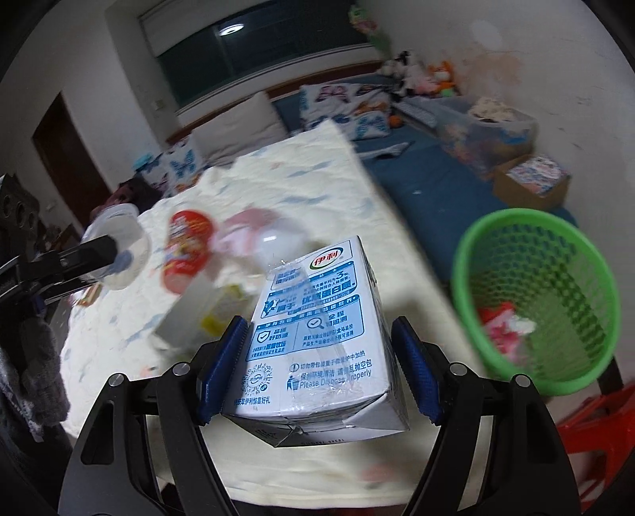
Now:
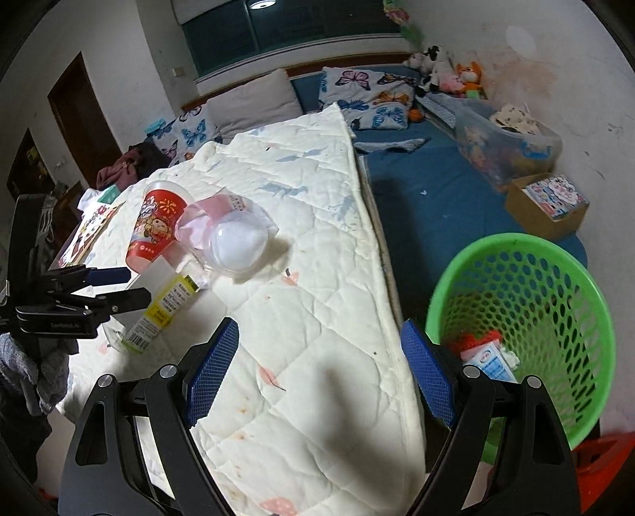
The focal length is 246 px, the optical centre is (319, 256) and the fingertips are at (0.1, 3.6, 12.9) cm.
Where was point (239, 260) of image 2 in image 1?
[288, 261]
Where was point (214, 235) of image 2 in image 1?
[259, 242]
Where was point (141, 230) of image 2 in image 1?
[175, 249]
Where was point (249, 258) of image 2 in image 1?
[296, 259]
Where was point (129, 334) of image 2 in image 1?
[183, 348]
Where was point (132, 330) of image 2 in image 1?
[186, 343]
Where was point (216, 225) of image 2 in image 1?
[260, 233]
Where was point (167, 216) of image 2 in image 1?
[200, 233]
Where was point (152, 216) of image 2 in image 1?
[185, 234]
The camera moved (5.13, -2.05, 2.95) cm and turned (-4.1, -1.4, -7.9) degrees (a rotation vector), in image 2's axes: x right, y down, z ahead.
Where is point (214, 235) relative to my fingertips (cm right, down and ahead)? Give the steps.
In image 1: (259, 242)
Lens distortion: too large to triangulate
Estimated depth ≈ 22.4 cm
Right of the camera ≈ -10.3 cm
Down from the camera ≈ -2.0 cm
From the fingertips = (right, down, depth) - fingertips = (-10.3, -2.0, 22.4) - (0.1, 3.6, 12.9) = (-10.4, -5.6, 9.5) cm
Between the fingers? no
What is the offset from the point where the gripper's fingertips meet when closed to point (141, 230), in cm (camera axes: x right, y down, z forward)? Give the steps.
In image 1: (175, 249)
Lens distortion: too large to triangulate
Estimated depth ≈ 24.5 cm
Right of the camera ≈ -22.2 cm
Down from the camera ≈ -3.2 cm
From the fingertips = (right, down, depth) - fingertips = (-22.2, -3.2, 24.5) - (0.1, 3.6, 12.9) = (-22.3, -6.8, 11.6) cm
Between the fingers? no
